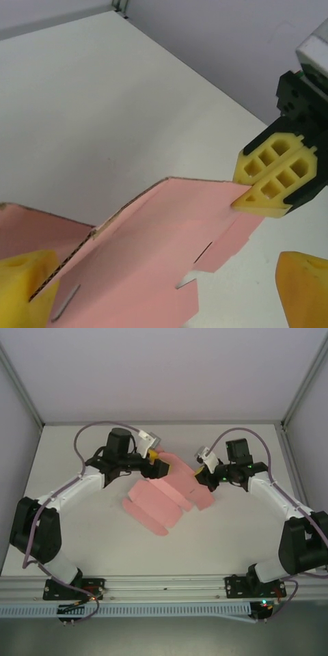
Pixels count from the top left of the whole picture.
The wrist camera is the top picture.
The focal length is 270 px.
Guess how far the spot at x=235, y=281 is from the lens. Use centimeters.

around 34.6 cm

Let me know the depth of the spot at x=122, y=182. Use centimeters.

around 36.1 cm

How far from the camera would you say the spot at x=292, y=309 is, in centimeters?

around 8.3 cm

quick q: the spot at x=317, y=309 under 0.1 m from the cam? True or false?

true

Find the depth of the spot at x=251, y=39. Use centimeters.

around 55.8 cm

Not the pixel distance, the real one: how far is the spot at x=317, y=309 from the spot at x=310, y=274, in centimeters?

around 0.9 cm

